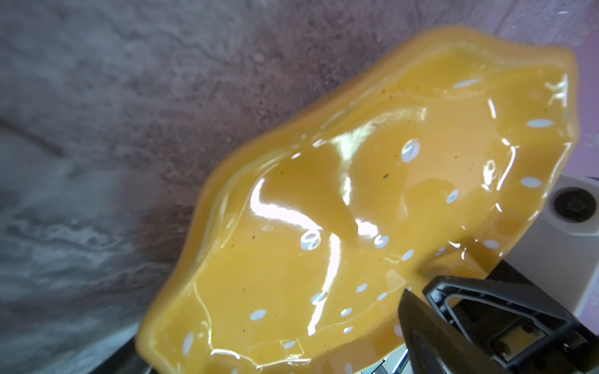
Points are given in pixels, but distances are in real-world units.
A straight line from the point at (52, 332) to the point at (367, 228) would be 12.4 cm long.
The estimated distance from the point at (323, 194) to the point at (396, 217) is 6.0 cm.
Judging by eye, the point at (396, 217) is 12.1 cm from the camera.
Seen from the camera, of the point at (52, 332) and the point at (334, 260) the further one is the point at (334, 260).
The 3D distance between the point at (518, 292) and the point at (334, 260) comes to 11.6 cm.
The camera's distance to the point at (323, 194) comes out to 8.5 cm.
